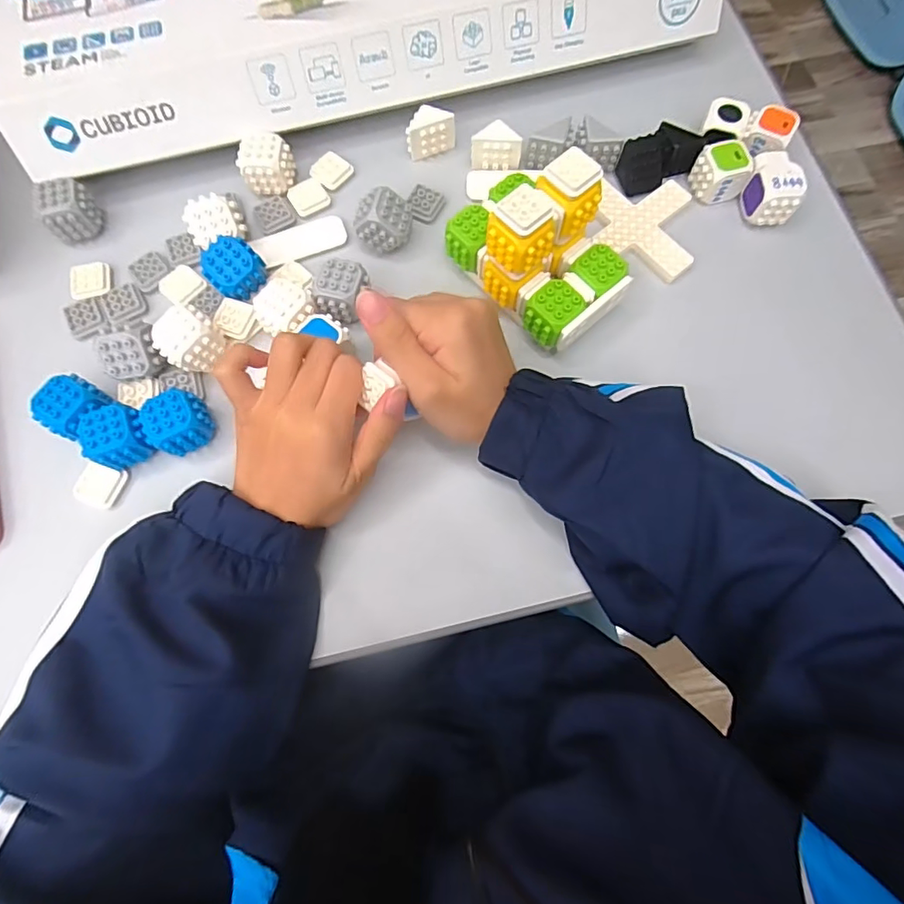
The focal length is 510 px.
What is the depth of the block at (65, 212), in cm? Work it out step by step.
Opposite edges: (36, 212), (105, 212)
Physical span: about 5.2 cm
Span in pixels = 105 - 36 = 69 px
Distance = focal length * physical span / span in pixels = 510 * 5.2 / 69 = 38.4 cm
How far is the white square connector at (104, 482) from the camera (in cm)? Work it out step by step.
Opposite edges: (109, 467), (89, 507)
Physical span: about 2.9 cm
Span in pixels = sqrt((109 - 89)^2 + (507 - 467)^2) = 45 px
Distance = focal length * physical span / span in pixels = 510 * 2.9 / 45 = 32.9 cm
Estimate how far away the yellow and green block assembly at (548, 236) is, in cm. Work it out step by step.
Opposite edges: (466, 274), (599, 163)
Physical span: about 11.2 cm
Span in pixels = sqrt((599 - 466)^2 + (274 - 163)^2) = 173 px
Distance = focal length * physical span / span in pixels = 510 * 11.2 / 173 = 33.0 cm
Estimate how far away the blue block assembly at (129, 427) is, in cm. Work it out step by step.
Opposite edges: (30, 412), (214, 436)
Physical span: about 12.1 cm
Span in pixels = sqrt((214 - 30)^2 + (436 - 412)^2) = 186 px
Distance = focal length * physical span / span in pixels = 510 * 12.1 / 186 = 33.2 cm
